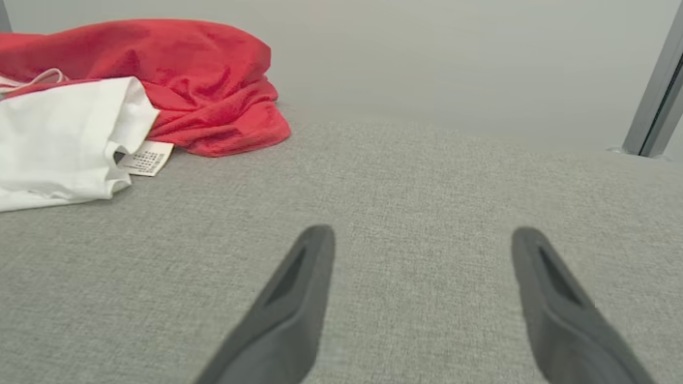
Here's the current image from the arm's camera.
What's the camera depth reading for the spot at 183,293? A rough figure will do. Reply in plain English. Estimated at 239 millimeters.
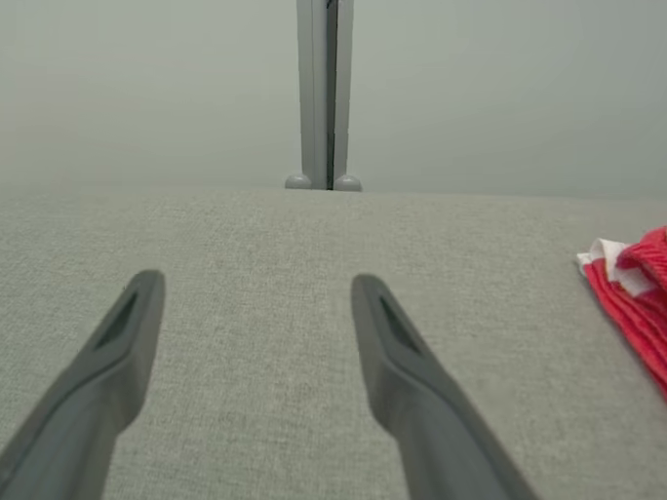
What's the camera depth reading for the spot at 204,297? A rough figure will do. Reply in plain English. Estimated at 263 millimeters.
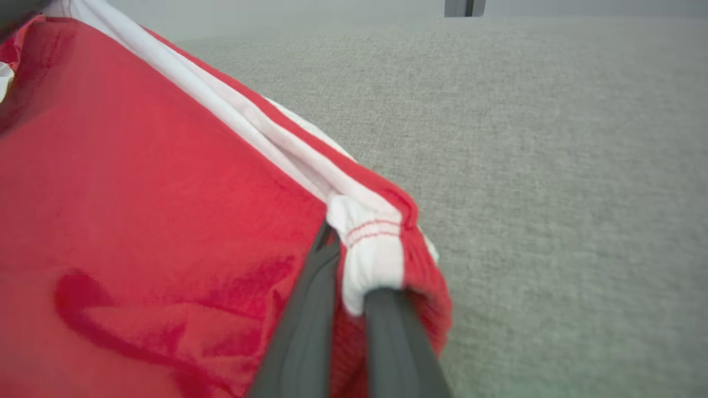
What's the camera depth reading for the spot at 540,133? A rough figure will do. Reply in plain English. Estimated at 116 millimeters.
